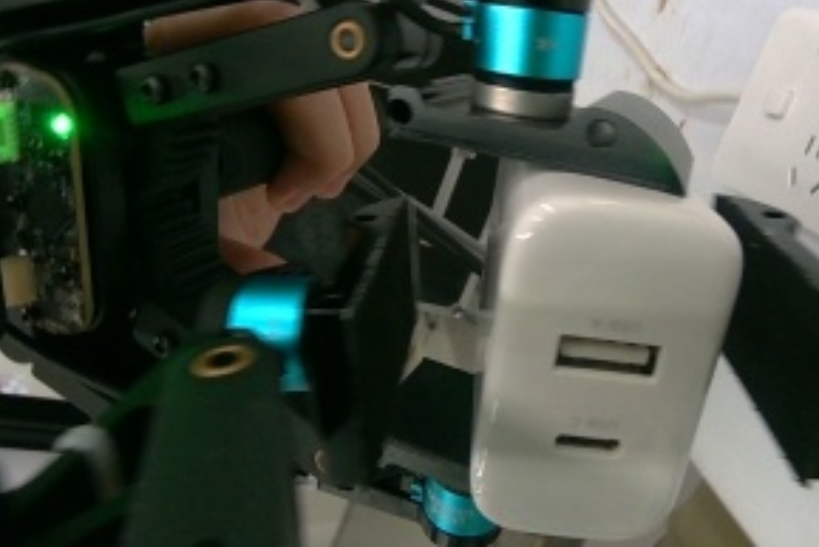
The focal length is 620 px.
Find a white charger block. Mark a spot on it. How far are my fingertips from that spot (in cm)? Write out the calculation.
Where the fingertips would meet: pixel (546, 242), depth: about 11.2 cm
White charger block: pixel (613, 259), depth: about 5.7 cm
Ahead = object depth - fingertip depth = 5.7 - 11.2 = -5.5 cm
Right of the fingertips: about 0.2 cm
Down from the fingertips: about -0.2 cm
Straight-line distance = sqrt(ahead^2 + right^2 + down^2) = sqrt((-5.5)^2 + 0.2^2 + (-0.2)^2) = 5.5 cm
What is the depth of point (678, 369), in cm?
6.1
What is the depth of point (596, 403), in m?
0.063
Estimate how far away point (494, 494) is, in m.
0.068
